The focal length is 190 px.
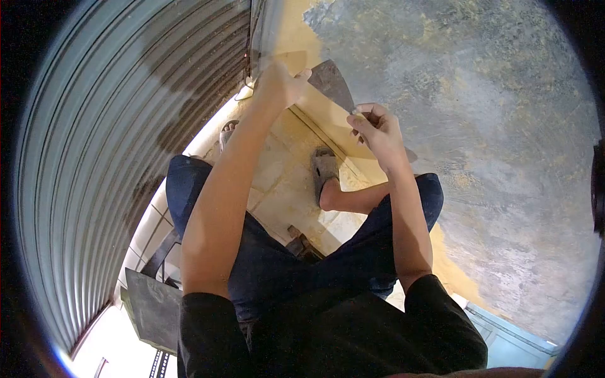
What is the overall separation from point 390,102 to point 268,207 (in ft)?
2.01

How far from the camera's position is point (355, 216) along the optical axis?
0.91 metres

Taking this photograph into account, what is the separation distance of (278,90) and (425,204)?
382 millimetres

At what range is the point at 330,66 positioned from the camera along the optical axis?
0.33m

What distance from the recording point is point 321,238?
0.87 meters

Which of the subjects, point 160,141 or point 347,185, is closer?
point 160,141

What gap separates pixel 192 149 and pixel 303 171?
1.569 feet

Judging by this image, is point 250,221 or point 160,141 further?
point 160,141

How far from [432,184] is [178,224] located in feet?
1.65

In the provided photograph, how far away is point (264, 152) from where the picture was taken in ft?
2.53

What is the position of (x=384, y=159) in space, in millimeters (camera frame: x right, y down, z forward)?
(124, -50, 305)

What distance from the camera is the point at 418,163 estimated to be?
486 millimetres

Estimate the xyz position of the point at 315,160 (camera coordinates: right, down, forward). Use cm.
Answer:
(2.2, -11.8, 77.9)

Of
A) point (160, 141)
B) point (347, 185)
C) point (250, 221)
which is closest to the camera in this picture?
point (250, 221)

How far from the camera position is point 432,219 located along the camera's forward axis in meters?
0.38

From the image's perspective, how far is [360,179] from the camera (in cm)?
88.9

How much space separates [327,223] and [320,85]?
2.140 ft

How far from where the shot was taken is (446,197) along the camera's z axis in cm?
50.0

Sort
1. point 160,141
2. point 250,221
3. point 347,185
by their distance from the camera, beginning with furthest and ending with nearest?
point 347,185
point 160,141
point 250,221

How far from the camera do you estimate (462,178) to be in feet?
1.25

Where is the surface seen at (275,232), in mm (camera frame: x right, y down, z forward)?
(-151, 185, 808)

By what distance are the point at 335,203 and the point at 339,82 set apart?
510mm
